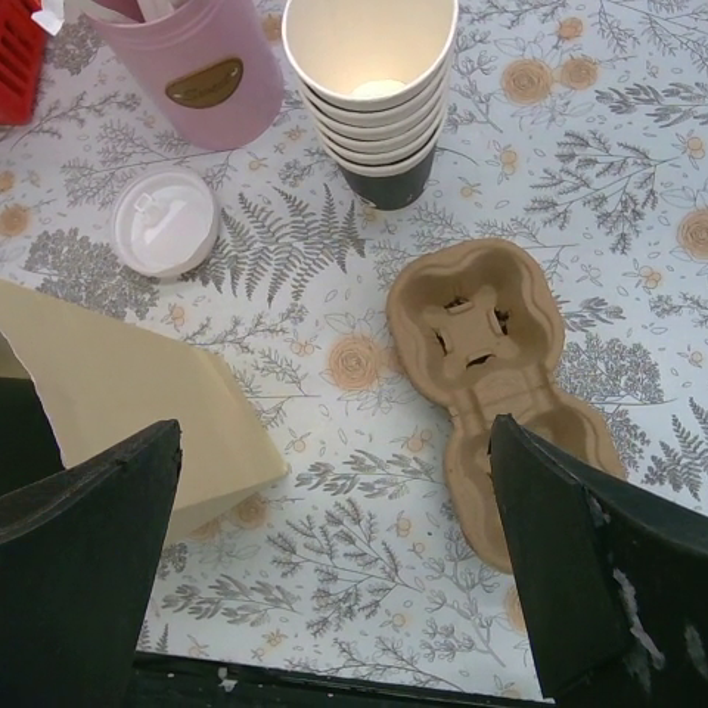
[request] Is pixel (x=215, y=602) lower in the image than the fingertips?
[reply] yes
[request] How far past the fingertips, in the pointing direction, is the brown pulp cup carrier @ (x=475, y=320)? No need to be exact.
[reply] 210 mm
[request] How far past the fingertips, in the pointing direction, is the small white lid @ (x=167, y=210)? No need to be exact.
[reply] 323 mm
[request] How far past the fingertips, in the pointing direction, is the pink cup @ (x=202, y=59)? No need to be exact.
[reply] 317 mm
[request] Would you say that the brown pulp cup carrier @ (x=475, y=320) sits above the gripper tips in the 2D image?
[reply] yes
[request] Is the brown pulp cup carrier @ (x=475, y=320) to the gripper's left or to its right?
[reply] right
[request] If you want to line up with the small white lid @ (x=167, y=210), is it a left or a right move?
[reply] left
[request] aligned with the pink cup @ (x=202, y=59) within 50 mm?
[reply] no
